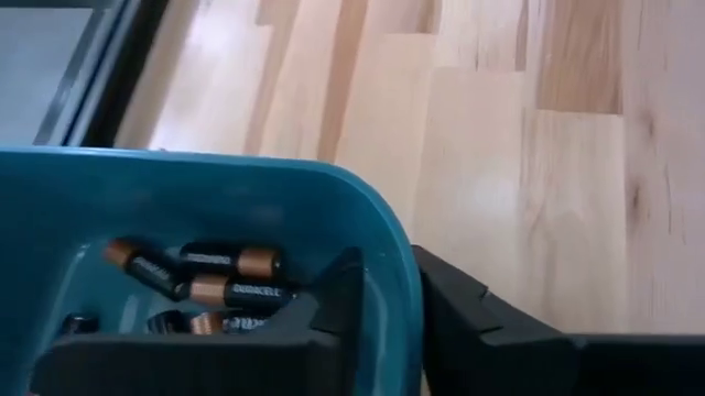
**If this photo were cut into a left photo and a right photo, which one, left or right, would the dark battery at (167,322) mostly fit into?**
left

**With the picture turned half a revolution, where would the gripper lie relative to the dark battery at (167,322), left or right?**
left

